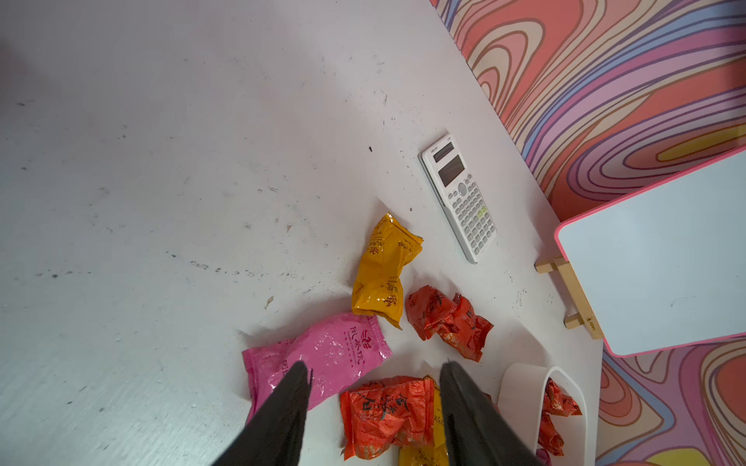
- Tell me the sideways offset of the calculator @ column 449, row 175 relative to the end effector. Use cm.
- right by 10.7 cm
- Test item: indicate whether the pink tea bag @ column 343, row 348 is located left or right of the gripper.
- left
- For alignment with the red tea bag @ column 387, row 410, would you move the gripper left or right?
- right
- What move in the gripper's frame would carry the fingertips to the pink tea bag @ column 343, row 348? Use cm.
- left by 2.7 cm / down by 10.1 cm / forward by 9.7 cm
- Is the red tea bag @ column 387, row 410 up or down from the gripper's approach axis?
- down
